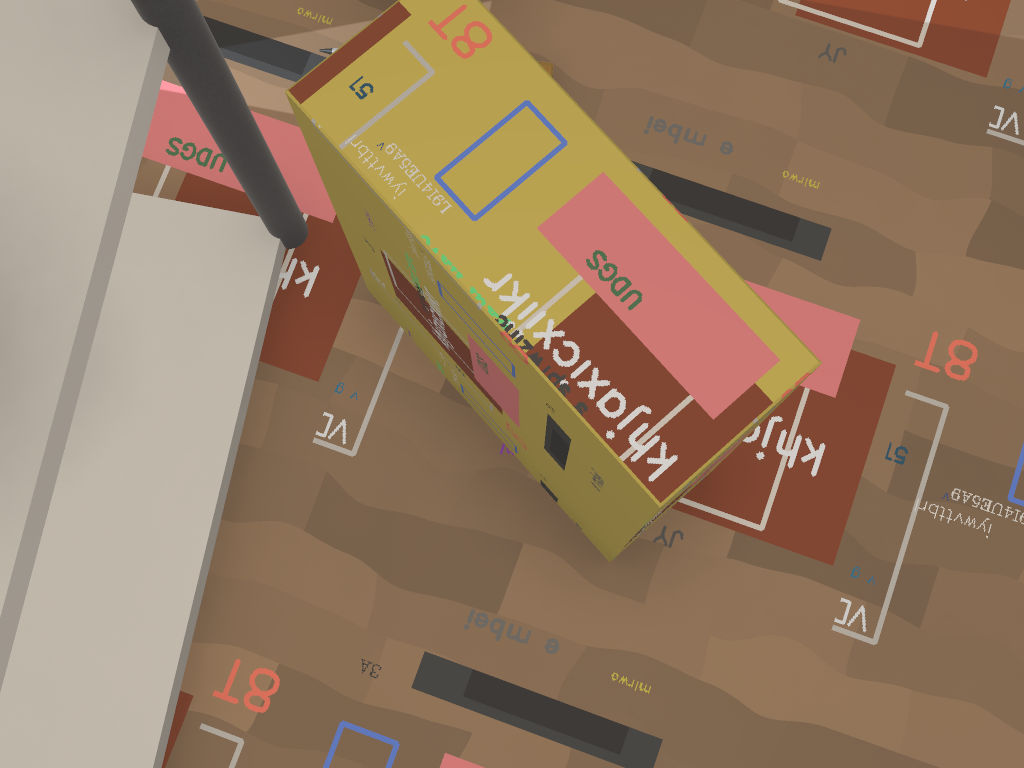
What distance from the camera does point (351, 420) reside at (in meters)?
0.586

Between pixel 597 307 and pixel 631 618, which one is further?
pixel 631 618

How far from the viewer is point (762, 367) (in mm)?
369

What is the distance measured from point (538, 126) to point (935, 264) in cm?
27.9

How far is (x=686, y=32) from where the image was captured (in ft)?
2.033

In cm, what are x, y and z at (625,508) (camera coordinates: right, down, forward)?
(3.5, 3.8, 41.8)

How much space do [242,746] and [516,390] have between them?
224 millimetres

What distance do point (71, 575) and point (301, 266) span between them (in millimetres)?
162

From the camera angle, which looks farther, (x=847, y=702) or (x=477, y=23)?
(x=847, y=702)

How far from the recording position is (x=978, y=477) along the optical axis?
57.9 cm

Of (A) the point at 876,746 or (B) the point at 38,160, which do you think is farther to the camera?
(A) the point at 876,746

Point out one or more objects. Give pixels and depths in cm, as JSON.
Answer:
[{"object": "box", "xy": [540, 266], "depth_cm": 37.5}]

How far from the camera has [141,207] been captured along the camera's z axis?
59.0cm

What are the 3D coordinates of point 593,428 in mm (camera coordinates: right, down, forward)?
(22, 12, 366)

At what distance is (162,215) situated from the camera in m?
0.590

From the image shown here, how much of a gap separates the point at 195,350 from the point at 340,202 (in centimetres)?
14.8

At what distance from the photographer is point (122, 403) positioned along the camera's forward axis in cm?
57.4

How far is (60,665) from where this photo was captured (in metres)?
0.553
